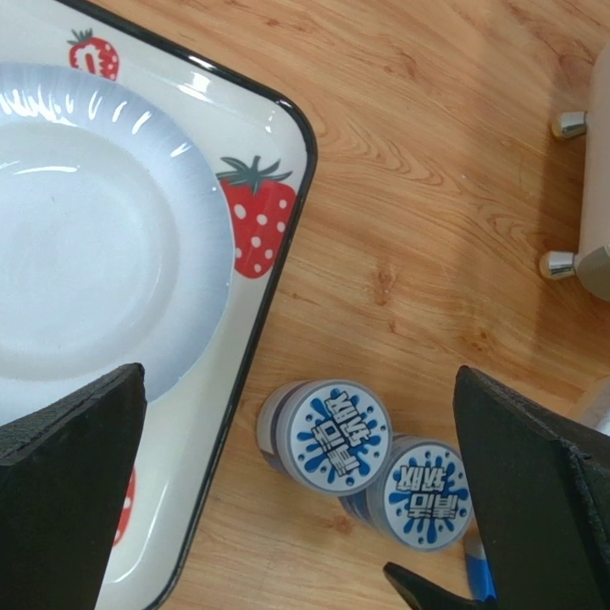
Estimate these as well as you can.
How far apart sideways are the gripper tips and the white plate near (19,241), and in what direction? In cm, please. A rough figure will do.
left by 17

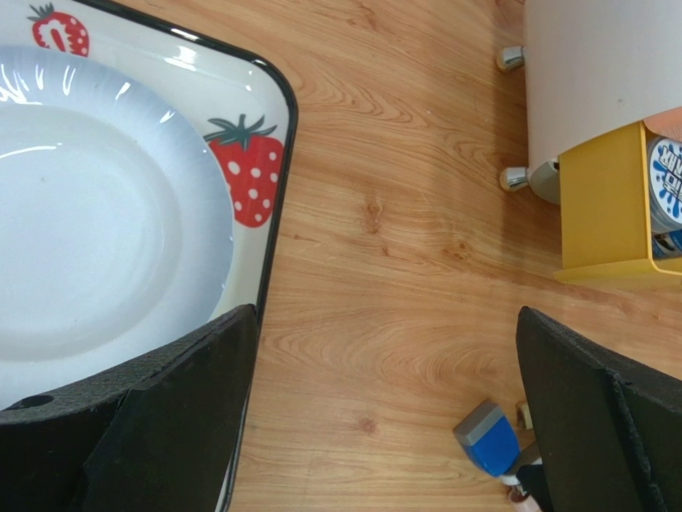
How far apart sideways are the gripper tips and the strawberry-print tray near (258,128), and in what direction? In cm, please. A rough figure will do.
left by 10

